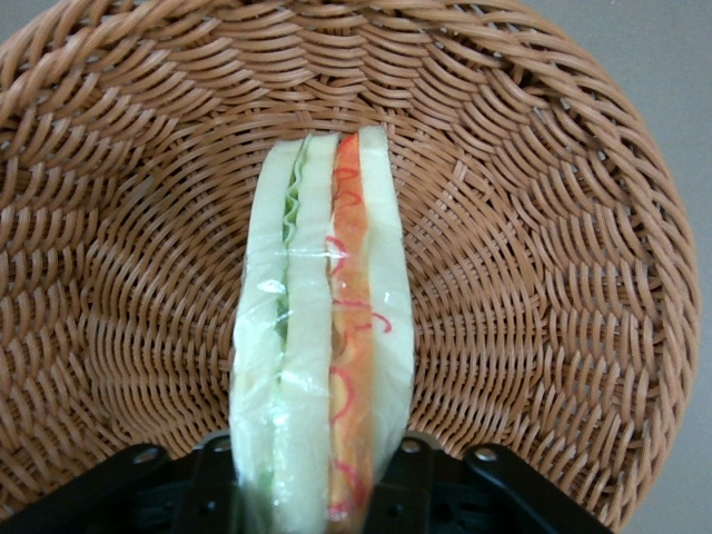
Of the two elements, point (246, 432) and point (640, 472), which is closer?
point (246, 432)

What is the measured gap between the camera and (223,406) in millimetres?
203

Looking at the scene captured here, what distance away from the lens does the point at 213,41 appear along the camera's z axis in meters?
0.144

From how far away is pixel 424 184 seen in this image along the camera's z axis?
186 mm

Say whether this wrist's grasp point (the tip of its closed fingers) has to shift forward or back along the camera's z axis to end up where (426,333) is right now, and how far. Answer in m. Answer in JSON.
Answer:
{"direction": "forward", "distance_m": 0.039}

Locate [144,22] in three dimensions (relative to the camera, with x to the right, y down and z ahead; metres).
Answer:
(-0.064, -0.074, 0.127)

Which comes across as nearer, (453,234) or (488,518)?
(488,518)

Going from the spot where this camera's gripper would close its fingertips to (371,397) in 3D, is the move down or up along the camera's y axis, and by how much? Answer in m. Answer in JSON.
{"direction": "up", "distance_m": 0.021}

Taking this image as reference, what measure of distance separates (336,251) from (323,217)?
14 millimetres

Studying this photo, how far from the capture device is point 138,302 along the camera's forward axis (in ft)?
0.624

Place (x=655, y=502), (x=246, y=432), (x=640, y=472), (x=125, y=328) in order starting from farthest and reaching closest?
(x=655, y=502) > (x=125, y=328) > (x=640, y=472) > (x=246, y=432)

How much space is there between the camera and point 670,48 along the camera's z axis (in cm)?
18.7

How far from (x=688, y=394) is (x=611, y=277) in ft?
0.176

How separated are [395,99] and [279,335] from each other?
111 millimetres

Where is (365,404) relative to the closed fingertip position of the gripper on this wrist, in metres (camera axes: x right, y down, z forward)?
(0.014, -0.020, -0.057)

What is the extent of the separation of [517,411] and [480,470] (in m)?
0.119

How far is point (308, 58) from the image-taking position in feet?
0.511

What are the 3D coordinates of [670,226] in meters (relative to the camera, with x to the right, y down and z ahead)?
(0.109, -0.016, 0.150)

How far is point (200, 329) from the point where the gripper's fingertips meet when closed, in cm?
7.3

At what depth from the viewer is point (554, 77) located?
0.135 metres

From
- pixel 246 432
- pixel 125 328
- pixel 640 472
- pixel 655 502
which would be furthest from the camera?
pixel 655 502

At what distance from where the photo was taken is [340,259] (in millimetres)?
123

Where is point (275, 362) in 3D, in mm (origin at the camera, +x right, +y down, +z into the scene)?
(-21, 22, 107)

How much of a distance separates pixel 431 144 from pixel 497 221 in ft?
0.148

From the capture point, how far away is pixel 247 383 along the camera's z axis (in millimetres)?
106

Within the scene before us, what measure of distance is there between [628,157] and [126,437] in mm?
246

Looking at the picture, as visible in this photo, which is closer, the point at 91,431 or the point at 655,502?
the point at 91,431
